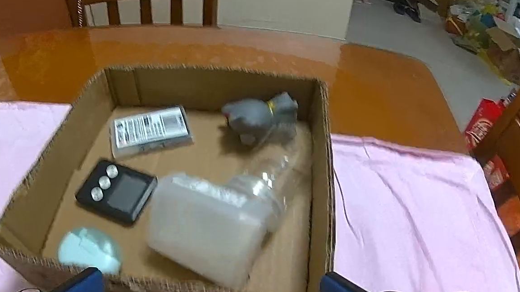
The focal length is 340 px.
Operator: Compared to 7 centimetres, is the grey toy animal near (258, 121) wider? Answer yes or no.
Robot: no
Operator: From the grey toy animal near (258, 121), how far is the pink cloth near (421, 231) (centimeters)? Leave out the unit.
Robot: 20.2
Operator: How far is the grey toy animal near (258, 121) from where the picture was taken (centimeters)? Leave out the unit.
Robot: 31.8
